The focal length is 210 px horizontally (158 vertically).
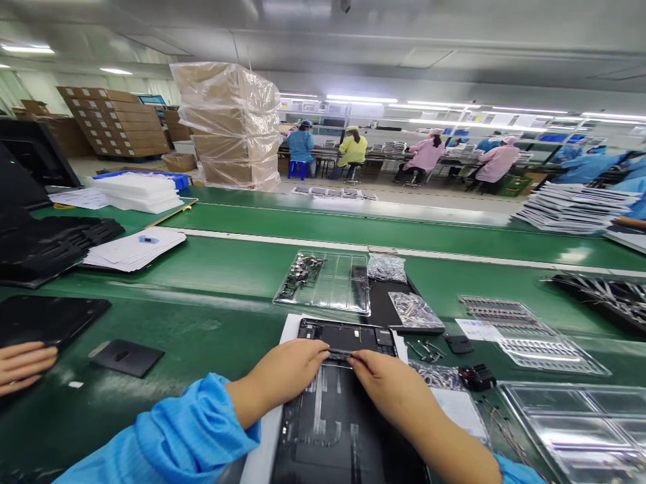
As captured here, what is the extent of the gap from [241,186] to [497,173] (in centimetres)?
482.5

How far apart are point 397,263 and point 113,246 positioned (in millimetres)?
875

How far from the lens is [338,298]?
0.514 m

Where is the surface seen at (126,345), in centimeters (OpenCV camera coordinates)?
(-36.2, 25.5, 35.8)

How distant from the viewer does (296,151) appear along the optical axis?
3615mm

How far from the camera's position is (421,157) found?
3.952m

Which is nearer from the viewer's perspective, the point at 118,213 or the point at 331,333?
the point at 331,333

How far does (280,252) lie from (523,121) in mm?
4927

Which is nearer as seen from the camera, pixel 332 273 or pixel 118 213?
pixel 332 273

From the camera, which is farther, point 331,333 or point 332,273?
point 332,273

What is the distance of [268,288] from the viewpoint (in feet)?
1.773

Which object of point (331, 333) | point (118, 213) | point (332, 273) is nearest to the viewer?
point (331, 333)

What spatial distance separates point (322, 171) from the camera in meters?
4.746

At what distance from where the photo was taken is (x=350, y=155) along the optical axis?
3.734 meters

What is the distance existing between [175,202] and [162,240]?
363 mm

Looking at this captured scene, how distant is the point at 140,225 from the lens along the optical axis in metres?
0.727

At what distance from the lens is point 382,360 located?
276 millimetres

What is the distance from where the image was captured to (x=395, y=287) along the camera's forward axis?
57.7 centimetres

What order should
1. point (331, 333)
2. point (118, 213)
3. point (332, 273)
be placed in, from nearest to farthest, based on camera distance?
point (331, 333) < point (332, 273) < point (118, 213)

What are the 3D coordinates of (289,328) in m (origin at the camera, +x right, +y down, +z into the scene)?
(-0.062, 0.209, 0.379)

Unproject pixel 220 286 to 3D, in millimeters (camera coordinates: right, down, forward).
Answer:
(-266, 155, 526)

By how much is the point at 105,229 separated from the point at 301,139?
3.483 metres

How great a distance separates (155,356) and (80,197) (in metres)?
1.129
